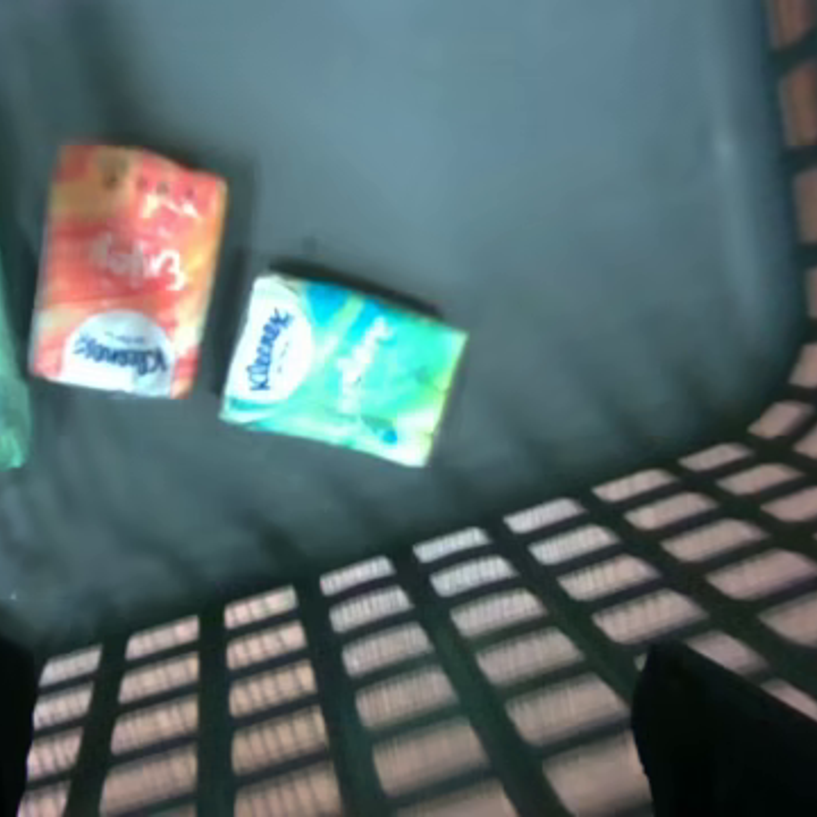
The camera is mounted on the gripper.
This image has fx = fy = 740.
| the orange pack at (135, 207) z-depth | 24 cm |
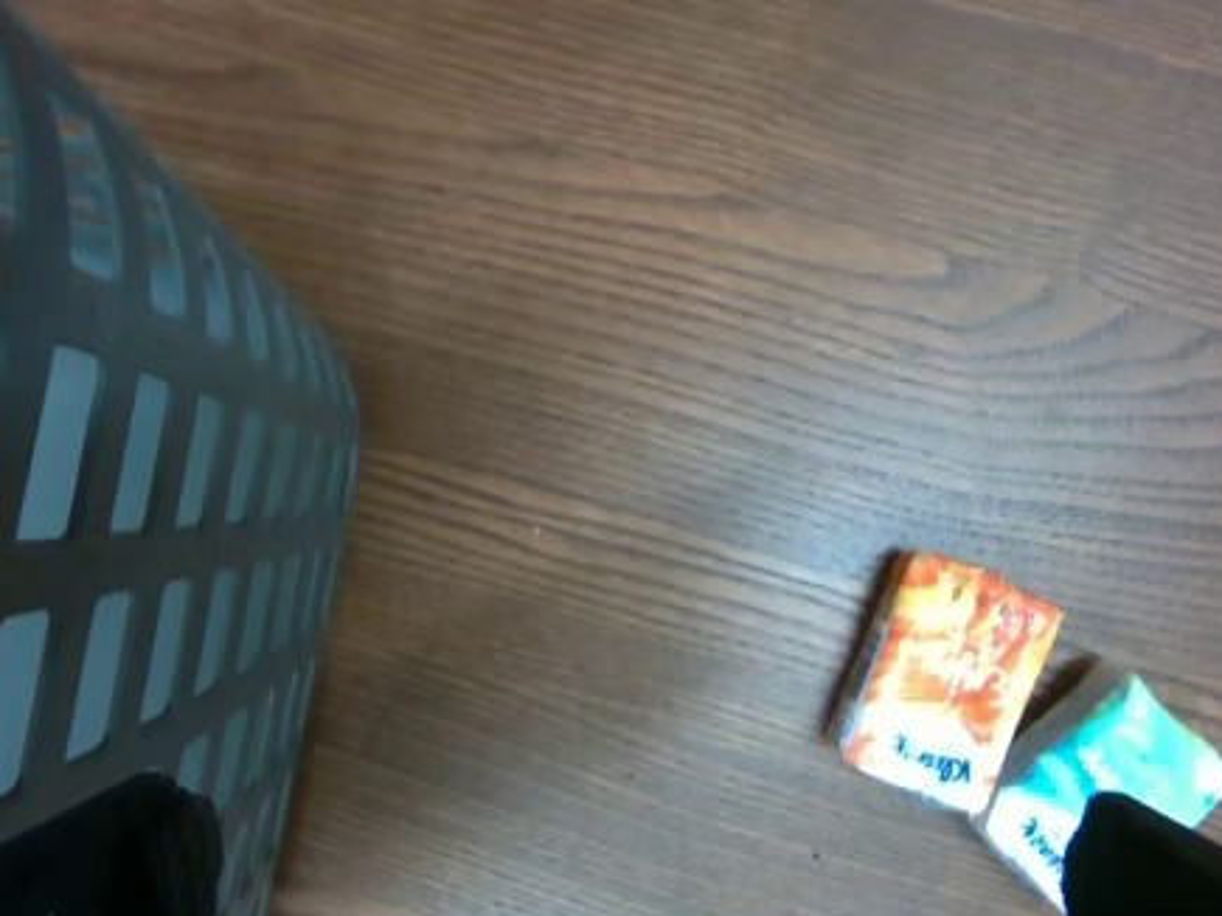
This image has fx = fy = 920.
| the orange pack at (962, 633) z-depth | 30 cm |
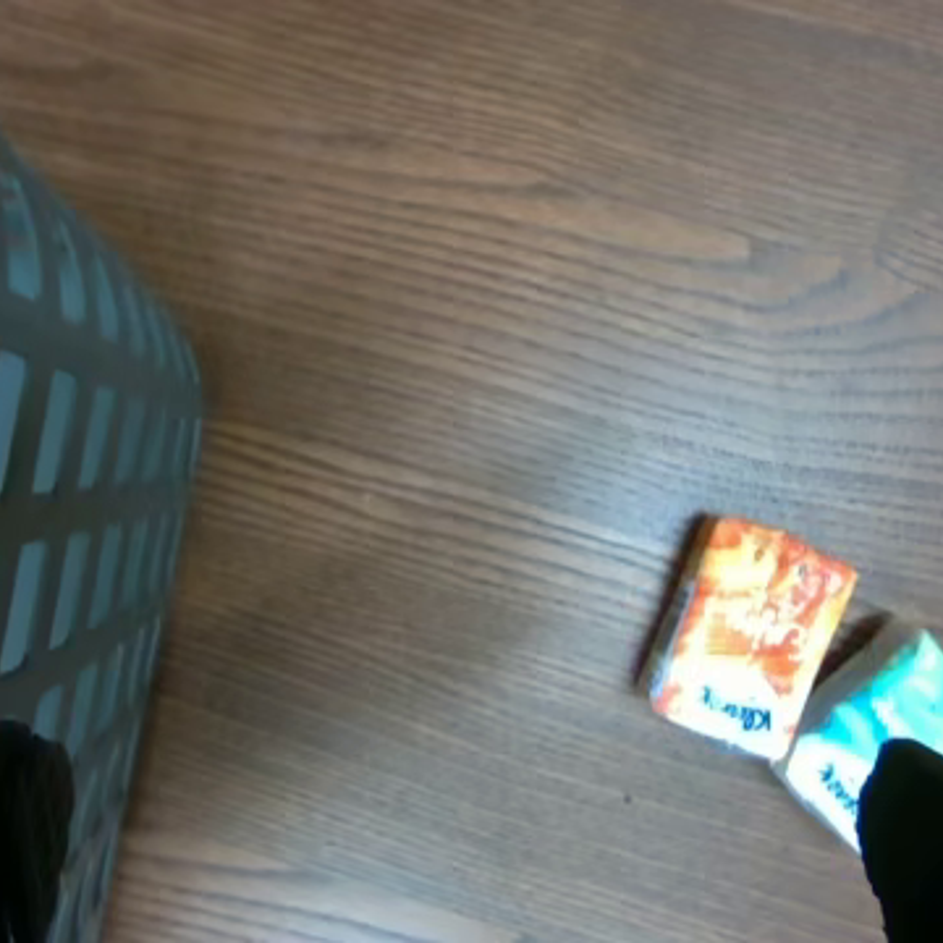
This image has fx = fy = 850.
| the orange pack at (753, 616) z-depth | 30 cm |
